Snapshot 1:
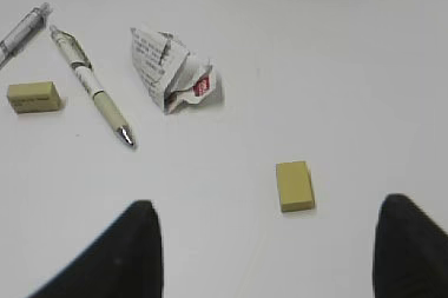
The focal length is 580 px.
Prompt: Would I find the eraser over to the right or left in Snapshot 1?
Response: right

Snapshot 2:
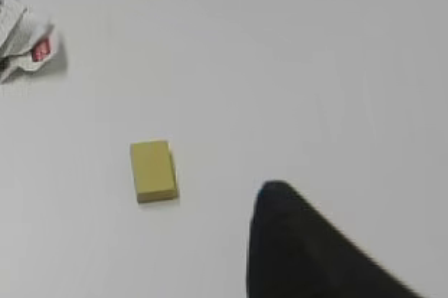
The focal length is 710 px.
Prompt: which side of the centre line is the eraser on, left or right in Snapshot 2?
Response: left

